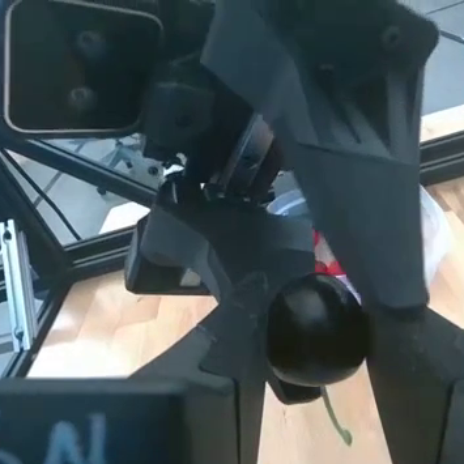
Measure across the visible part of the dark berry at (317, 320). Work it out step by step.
True size ≈ 2.6 cm
Edges: (317, 272), (317, 387)
Apparent size = 387 − 272 = 115 px
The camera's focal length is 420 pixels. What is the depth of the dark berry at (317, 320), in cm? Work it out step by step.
Depth = focal length × true size / apparent size = 420 × 2.6 / 115 = 9.5 cm
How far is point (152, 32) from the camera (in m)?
0.138
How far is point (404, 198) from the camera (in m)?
0.090
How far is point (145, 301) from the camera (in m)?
0.484
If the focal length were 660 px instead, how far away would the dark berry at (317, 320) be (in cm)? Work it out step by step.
Depth = focal length × true size / apparent size = 660 × 2.6 / 115 = 14.9 cm
